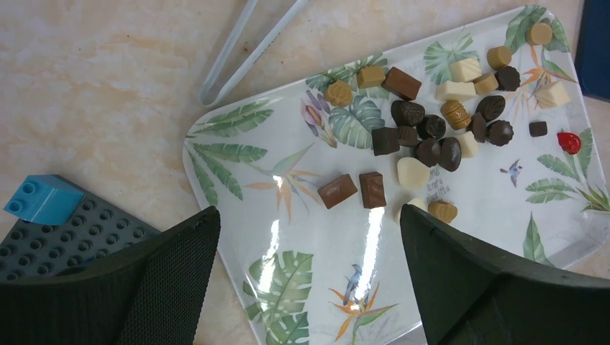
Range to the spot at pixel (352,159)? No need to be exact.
It's roughly 13 inches from the lens.

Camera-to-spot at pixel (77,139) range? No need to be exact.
Around 11 inches.

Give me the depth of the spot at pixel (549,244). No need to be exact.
Looks like 15 inches.

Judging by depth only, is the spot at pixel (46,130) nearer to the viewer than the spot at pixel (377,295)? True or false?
true

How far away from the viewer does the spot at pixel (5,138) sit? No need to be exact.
Close to 10 inches.

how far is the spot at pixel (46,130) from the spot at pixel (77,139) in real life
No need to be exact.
Just about 1 inch.

